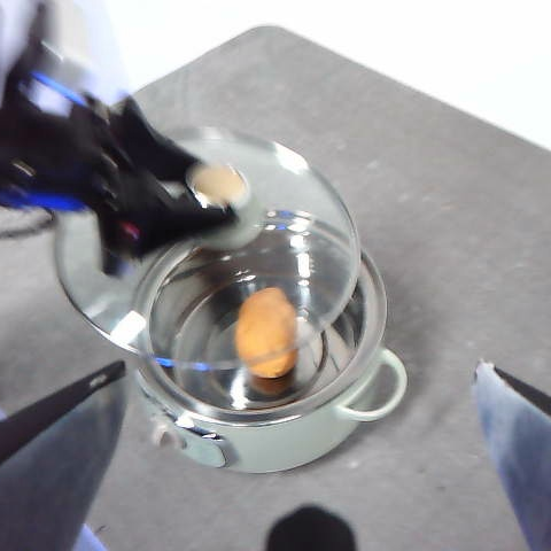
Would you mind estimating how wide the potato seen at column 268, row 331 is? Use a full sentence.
For the potato seen at column 268, row 331, the width is 6.0 centimetres.

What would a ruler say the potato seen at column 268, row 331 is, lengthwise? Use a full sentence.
End to end, the potato seen at column 268, row 331 spans about 9.1 centimetres.

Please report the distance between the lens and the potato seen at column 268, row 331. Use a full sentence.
Relative to the camera, the potato seen at column 268, row 331 sits at a depth of 49.8 centimetres.

